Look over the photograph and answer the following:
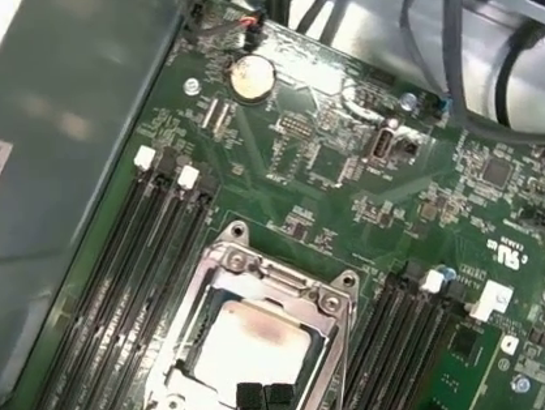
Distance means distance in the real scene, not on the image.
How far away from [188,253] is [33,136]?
0.104 metres

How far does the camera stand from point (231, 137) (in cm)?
23.8

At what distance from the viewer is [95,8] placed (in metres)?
0.140

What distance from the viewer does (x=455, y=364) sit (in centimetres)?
22.5

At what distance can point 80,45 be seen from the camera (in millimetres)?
142

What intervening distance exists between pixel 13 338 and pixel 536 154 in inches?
9.78

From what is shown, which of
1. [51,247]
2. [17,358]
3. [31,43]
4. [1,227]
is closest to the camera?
[31,43]

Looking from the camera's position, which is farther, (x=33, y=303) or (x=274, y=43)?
(x=274, y=43)

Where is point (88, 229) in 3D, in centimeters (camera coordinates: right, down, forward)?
(-8.4, 1.1, 23.0)

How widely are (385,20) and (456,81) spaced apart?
0.224ft

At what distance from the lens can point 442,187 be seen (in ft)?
0.808

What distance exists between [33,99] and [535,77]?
239 millimetres

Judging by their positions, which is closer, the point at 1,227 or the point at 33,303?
the point at 1,227

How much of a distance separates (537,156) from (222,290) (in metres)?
0.160

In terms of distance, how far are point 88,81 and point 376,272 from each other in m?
0.150

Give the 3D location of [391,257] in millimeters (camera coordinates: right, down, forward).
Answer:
(54, 24, 242)

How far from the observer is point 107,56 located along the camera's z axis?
0.547 ft

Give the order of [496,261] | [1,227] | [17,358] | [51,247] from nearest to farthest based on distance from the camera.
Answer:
[1,227] → [51,247] → [17,358] → [496,261]

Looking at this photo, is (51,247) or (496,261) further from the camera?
(496,261)

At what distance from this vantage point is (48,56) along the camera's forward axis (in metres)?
0.126

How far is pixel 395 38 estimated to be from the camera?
261 millimetres

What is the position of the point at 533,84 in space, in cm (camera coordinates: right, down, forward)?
(13.0, -6.0, 26.6)

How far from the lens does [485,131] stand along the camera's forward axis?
0.239 metres
